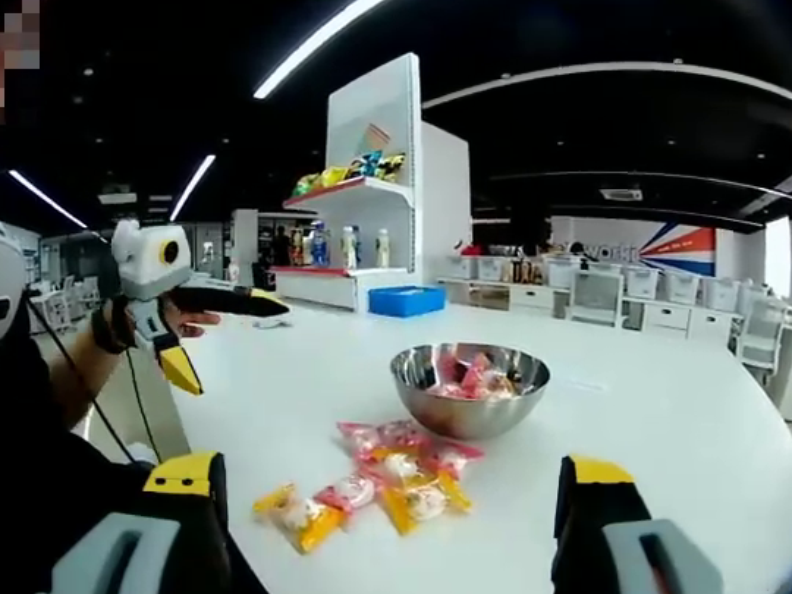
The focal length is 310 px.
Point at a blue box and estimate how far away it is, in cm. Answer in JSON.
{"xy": [407, 301], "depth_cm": 109.9}
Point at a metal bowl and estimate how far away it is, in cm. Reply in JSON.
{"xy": [452, 418], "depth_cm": 29.6}
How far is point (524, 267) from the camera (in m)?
2.515
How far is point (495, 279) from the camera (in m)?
2.686
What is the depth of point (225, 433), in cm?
35.0
